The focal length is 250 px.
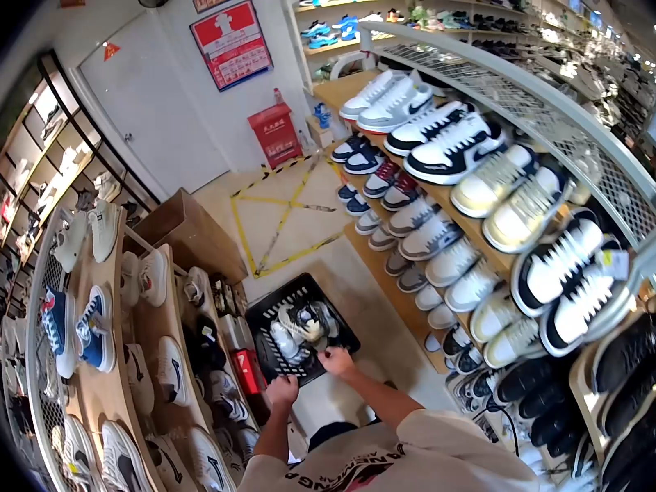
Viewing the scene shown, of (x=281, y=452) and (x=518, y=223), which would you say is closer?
(x=518, y=223)

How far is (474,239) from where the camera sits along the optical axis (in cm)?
43.1

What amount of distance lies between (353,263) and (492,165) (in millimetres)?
1100

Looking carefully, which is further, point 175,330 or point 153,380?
point 175,330

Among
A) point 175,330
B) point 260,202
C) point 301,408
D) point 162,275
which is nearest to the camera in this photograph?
point 175,330

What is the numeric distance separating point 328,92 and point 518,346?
101.7 centimetres

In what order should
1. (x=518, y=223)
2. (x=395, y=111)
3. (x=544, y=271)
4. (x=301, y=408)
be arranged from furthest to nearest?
(x=301, y=408) → (x=395, y=111) → (x=518, y=223) → (x=544, y=271)

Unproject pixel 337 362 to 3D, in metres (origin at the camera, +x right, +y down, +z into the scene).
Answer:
(0.021, 0.284, 0.567)

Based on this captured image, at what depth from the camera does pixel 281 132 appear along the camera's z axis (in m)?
1.78

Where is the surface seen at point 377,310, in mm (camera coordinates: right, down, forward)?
(265, 350, 1306)

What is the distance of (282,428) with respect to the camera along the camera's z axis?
447 millimetres

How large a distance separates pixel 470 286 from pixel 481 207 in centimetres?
29.0

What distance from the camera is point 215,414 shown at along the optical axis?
2.509 feet

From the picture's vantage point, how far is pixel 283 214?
1.81m

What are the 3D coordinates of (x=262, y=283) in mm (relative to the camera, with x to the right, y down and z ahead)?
(-415, 235, 1538)

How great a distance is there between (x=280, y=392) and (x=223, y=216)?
169.5 cm

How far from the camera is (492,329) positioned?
1.708ft

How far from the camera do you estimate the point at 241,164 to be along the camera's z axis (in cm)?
199.2

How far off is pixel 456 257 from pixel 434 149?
1.083 ft

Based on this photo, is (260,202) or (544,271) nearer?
(544,271)

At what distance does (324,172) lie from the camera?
1891 mm

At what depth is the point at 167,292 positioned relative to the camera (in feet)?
2.74

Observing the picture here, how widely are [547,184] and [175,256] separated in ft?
4.60
